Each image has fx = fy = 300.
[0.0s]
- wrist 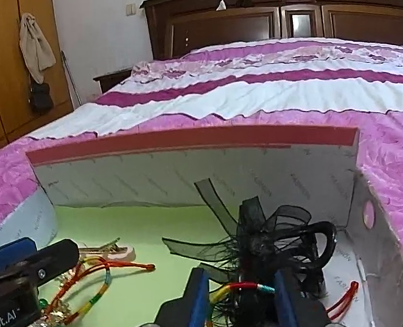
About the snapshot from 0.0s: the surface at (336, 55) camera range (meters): 1.038
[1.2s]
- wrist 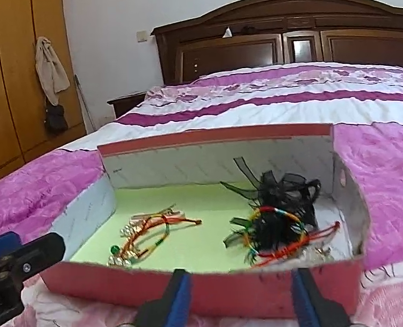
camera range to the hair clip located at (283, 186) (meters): 0.253
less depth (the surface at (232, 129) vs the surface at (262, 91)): surface at (232, 129)
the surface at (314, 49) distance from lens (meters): 1.714
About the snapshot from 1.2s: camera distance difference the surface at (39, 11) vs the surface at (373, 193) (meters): 1.673
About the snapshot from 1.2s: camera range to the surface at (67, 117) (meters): 2.311
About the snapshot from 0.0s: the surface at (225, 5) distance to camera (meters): 1.717
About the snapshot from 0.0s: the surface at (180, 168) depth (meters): 0.205
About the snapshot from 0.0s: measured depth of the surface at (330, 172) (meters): 0.171
